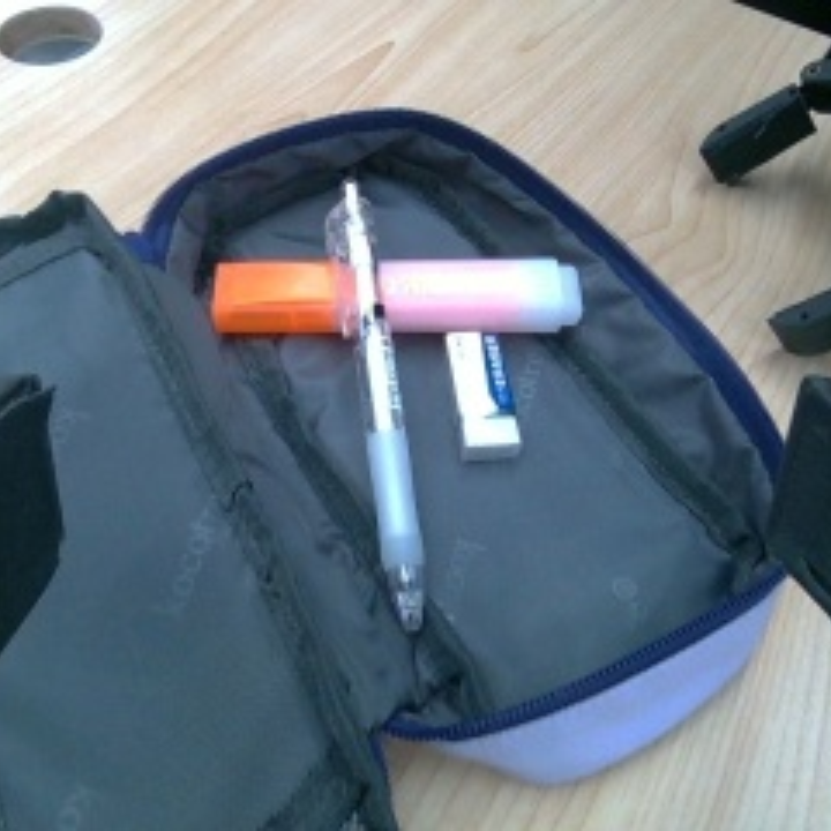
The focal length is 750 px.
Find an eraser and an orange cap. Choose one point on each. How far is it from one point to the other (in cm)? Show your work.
Eraser: pixel (483, 396), depth ≈ 23.4 cm
Orange cap: pixel (278, 299), depth ≈ 24.3 cm
Offset across the image ≈ 7.2 cm
Depth offset = 24.3 - 23.4 = 0.9 cm
Distance = sqrt(offset across the image^2 + depth offset^2) = sqrt(7.2^2 + 0.9^2) = 7.3 cm
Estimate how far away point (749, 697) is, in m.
0.206
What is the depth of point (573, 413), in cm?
24.3
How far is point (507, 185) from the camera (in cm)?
27.0
